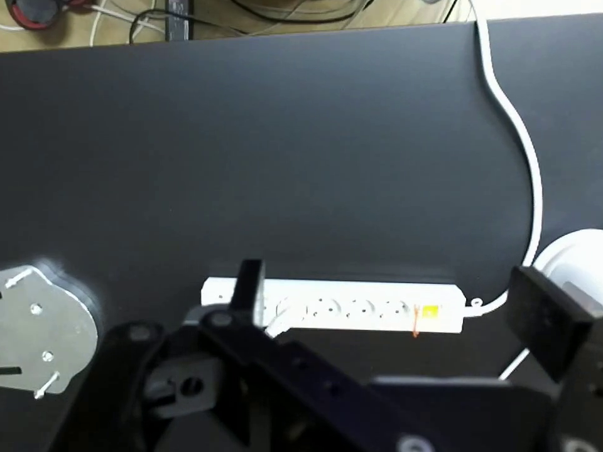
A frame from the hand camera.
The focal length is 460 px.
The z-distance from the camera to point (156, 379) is 10.1 cm.
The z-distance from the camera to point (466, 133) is 54.0 cm.
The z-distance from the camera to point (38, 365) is 61.8 cm.
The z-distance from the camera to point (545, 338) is 13.7 cm.
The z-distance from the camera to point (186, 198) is 56.7 cm.
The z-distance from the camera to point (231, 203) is 56.7 cm.
